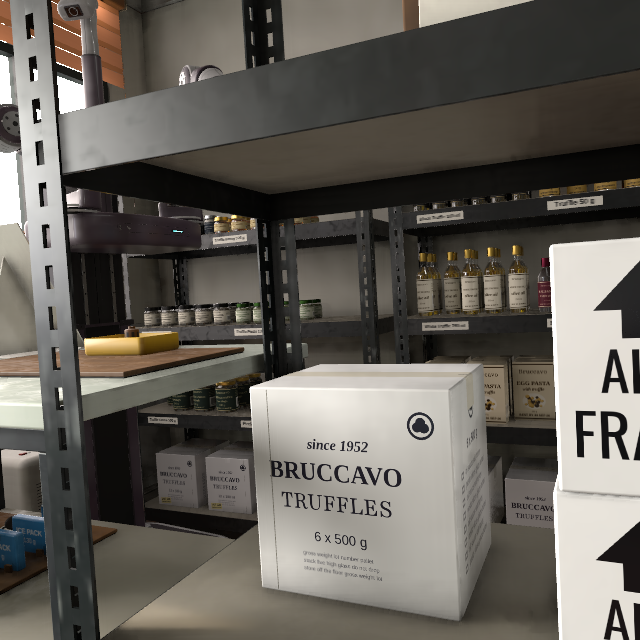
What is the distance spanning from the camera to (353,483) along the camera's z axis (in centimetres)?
65.3

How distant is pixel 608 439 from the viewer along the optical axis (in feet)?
1.427

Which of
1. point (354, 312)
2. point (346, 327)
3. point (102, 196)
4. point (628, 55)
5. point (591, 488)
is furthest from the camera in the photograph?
point (354, 312)

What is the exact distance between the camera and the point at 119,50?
2613 mm

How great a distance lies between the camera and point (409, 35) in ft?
1.342

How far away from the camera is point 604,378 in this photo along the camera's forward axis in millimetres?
433

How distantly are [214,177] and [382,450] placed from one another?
1.414 ft

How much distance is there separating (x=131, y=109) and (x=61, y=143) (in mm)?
84

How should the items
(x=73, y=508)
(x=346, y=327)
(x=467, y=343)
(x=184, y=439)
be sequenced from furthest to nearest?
(x=184, y=439) > (x=467, y=343) > (x=346, y=327) > (x=73, y=508)

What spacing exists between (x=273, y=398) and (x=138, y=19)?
2751 mm

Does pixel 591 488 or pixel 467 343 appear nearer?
pixel 591 488

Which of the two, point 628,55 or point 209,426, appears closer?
point 628,55

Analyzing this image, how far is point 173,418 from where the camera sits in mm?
2425

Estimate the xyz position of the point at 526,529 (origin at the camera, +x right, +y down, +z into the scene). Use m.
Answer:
(0.286, 0.290, 0.835)

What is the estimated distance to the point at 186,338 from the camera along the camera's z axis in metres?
2.373

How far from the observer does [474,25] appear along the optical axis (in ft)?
1.284

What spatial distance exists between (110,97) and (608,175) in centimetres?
242.1

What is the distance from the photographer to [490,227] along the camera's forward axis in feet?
7.365

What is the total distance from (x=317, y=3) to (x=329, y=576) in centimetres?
242.0

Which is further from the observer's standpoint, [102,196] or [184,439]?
[184,439]

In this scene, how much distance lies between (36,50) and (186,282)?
7.609 ft

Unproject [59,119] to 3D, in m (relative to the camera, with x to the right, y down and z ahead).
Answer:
(-0.235, -0.181, 0.544)

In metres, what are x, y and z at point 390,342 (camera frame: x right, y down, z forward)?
(0.288, 0.092, 2.458)
